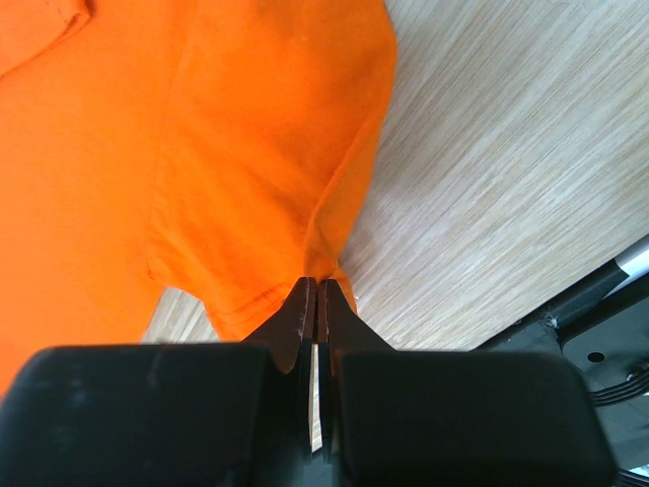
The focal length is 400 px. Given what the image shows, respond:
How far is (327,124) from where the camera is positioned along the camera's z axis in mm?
159

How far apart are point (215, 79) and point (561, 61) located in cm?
12.4

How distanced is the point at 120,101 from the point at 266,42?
0.08 m

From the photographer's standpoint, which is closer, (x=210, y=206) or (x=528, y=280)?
(x=528, y=280)

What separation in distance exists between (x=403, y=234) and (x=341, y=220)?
0.03m

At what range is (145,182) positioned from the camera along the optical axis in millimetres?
204

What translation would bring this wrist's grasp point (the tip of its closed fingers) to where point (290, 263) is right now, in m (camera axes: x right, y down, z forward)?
(-0.015, -0.008, 0.054)

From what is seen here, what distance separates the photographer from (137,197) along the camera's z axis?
211mm

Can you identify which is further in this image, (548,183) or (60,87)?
(60,87)

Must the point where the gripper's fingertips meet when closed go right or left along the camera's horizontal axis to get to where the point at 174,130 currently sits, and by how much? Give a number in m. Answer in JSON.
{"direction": "left", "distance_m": 0.066}

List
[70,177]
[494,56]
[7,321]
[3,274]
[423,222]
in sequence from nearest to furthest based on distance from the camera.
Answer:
1. [494,56]
2. [423,222]
3. [70,177]
4. [3,274]
5. [7,321]

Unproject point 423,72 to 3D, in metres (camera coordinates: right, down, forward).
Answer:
(0.034, -0.060, 0.139)

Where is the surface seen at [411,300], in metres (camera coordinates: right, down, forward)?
(0.042, 0.028, 0.196)

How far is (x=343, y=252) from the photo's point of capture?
0.629ft

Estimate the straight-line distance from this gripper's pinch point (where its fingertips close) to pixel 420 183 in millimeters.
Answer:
60

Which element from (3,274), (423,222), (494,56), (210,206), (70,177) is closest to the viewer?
(494,56)

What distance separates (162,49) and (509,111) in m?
0.14

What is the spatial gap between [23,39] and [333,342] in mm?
192

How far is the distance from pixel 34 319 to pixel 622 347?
0.39 metres

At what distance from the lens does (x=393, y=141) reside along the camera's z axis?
15.5 centimetres

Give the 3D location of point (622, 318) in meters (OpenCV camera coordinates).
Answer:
(0.120, 0.030, 0.159)

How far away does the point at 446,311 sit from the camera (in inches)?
7.60

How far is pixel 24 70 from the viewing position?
18.4 cm

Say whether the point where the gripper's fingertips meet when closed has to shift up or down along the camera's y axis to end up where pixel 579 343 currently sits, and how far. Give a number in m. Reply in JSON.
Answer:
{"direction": "down", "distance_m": 0.026}

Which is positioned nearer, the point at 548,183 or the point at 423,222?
the point at 548,183

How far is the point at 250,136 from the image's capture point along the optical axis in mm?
170

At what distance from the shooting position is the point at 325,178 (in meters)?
0.17
